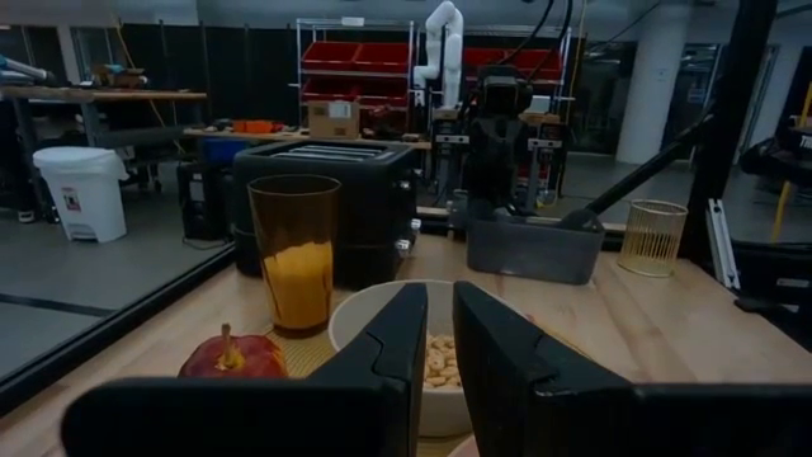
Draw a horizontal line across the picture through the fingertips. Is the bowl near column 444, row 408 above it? No.
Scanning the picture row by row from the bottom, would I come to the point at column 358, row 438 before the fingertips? Yes.
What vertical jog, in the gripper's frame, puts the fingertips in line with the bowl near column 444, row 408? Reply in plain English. In the tool frame, the vertical correction needed to align with the bowl near column 444, row 408 is 0.149 m down.
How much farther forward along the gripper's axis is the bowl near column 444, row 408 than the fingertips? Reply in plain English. To be level with the bowl near column 444, row 408, the gripper must still advance 0.121 m.
